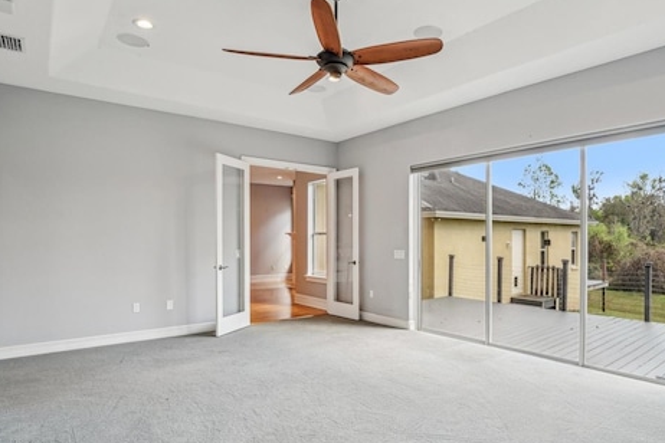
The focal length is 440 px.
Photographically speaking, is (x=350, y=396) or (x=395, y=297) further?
(x=395, y=297)

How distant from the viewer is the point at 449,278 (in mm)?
5920

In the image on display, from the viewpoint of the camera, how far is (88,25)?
400 cm

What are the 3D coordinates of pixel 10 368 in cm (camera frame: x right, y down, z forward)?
(-299, 140, 442)

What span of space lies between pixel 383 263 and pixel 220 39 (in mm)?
3450

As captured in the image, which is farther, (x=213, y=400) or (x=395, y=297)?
(x=395, y=297)

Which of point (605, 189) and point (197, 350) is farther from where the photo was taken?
point (197, 350)

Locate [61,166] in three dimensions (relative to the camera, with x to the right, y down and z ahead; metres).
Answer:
(-2.90, -0.58, 5.19)

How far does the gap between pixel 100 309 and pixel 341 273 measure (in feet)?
10.9

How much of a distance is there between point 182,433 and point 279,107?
428 cm

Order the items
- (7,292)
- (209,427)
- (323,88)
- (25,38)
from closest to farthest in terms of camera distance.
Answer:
(209,427) → (25,38) → (7,292) → (323,88)

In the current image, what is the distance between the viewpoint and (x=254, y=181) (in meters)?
11.6

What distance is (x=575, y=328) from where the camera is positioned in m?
4.87

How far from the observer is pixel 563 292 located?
4.70m

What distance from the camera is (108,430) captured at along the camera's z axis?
116 inches

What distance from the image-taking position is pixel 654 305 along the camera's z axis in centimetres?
367

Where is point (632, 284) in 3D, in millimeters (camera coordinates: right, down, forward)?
(2790, 578, 3761)

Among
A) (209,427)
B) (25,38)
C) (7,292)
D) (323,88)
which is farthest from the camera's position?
(323,88)

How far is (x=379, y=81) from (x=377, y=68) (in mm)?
1278

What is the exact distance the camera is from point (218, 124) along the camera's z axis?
622cm

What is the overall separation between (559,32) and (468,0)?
79 cm

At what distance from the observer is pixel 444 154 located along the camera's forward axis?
5.40 m

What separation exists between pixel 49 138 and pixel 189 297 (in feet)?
7.53
